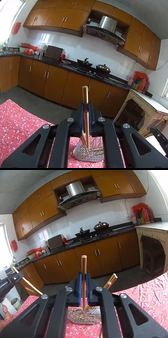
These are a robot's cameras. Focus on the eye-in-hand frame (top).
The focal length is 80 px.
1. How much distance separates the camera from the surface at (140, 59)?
Estimated at 1391 mm.
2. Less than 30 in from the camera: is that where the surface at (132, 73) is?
no
